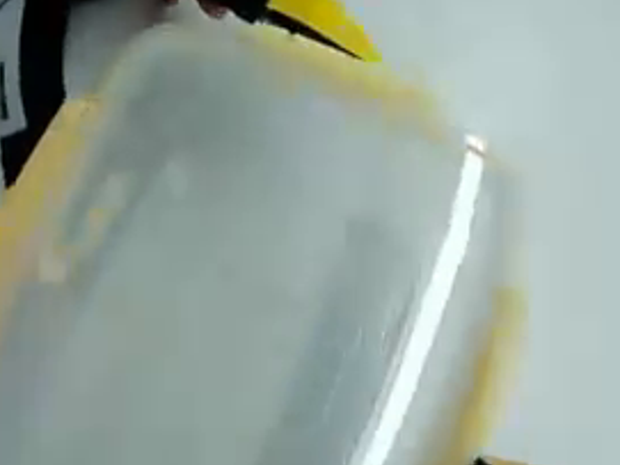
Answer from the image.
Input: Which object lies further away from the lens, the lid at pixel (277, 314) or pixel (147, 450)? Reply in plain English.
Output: Between the lid at pixel (277, 314) and pixel (147, 450), the more distant from the lens is the lid at pixel (277, 314).
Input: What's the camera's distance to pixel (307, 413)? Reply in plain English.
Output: Along the camera's viewing axis, pixel (307, 413) is 18.6 cm out.
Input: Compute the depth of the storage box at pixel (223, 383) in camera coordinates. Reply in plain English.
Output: The z-distance from the camera to the storage box at pixel (223, 383) is 18.4 cm.
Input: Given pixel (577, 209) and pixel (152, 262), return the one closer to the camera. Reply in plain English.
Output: Of pixel (152, 262) and pixel (577, 209), the one nearer the lens is pixel (152, 262).
